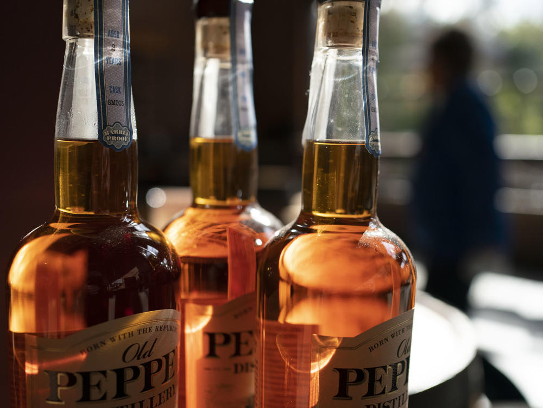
Query: How wide is the glass bottle neck near column 216, row 123 where the fingers would close on it? Report lengths in cm. Return JSON.
Result: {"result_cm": 3.7}
Query: Where along the depth axis is the cork stopper near column 213, row 37, counting from the camera? Report lengths in cm. Return JSON.
Result: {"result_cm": 45.3}
Query: What's the end-to-end length of the glass bottle neck near column 216, row 123? Report lengths in cm. Return JSON.
Result: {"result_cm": 11.0}
Query: Find the true width of the cork stopper near column 213, row 37. Report lengths in cm. Return JSON.
Result: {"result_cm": 1.9}
Query: Measure how far the glass bottle neck near column 216, row 123 and the cork stopper near column 213, row 37 are from each other. Report lengths in cm. Return JSON.
Result: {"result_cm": 5.0}
